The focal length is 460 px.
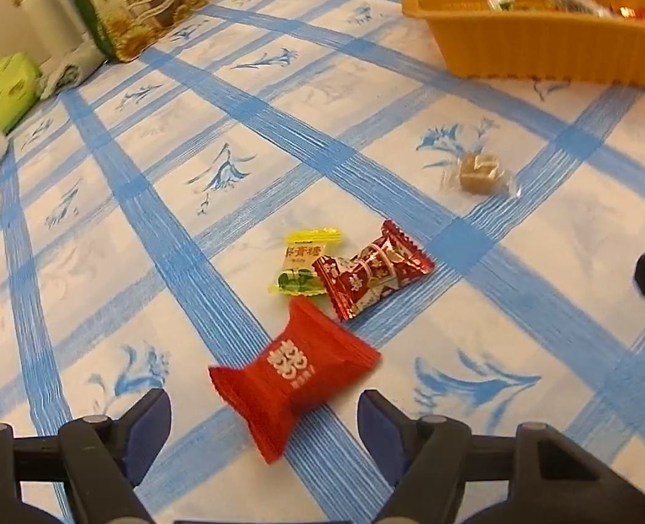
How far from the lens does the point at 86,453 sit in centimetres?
7.5

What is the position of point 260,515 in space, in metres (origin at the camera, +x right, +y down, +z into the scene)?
(-0.024, 0.105, 0.170)

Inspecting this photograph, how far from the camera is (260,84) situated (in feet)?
1.266

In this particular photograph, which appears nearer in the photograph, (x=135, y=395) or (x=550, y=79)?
(x=135, y=395)

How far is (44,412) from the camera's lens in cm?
22.5

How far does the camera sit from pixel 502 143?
27.1cm

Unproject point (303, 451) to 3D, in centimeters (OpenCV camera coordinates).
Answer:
(-0.6, 8.0, 18.4)

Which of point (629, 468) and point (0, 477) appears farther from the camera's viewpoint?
point (629, 468)

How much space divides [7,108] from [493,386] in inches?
26.78

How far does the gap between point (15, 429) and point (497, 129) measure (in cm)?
36.2

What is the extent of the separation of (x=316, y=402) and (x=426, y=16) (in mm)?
242

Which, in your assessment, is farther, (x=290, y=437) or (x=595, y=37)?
(x=595, y=37)

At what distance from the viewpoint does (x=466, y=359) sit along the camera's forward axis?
19.4cm

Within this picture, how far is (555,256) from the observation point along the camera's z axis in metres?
0.213

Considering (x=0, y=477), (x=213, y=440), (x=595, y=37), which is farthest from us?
(x=595, y=37)

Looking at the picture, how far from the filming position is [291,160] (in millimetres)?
307

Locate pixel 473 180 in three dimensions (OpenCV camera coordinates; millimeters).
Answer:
(84, -45, 245)

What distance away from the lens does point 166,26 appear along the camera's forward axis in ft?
1.864

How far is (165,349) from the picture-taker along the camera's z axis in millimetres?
235

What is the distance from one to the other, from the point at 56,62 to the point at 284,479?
75.1 centimetres

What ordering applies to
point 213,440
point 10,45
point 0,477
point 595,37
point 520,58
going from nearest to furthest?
point 0,477 < point 213,440 < point 595,37 < point 520,58 < point 10,45

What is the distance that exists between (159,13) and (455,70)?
0.444 metres

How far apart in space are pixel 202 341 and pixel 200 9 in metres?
0.567
